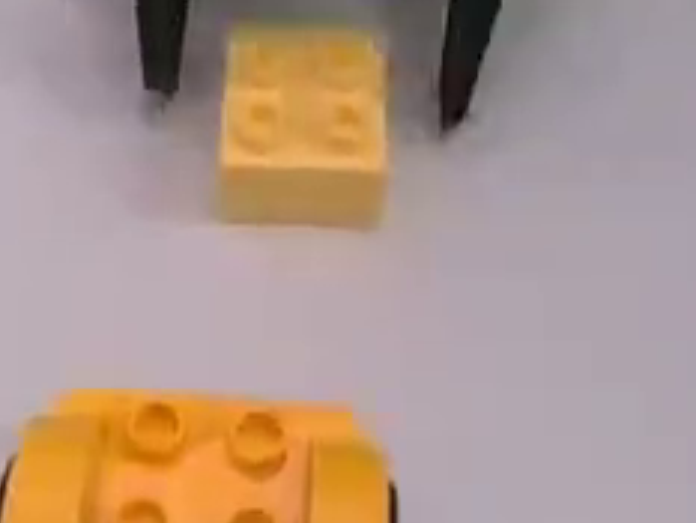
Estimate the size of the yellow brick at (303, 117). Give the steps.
Real span ≈ 4.1 cm
Opposite edges: (303, 25), (303, 225)
Apparent span = 225 - 25 = 200 px
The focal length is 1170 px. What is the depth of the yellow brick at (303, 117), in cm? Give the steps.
Distance from the camera = focal length · real span / apparent span = 1170 · 4.1 / 200 = 24.0 cm
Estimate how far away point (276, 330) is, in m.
0.221
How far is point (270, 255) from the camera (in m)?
0.231
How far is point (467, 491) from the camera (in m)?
0.203
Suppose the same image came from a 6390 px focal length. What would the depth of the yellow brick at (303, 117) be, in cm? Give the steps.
Distance from the camera = focal length · real span / apparent span = 6390 · 4.1 / 200 = 131.0 cm
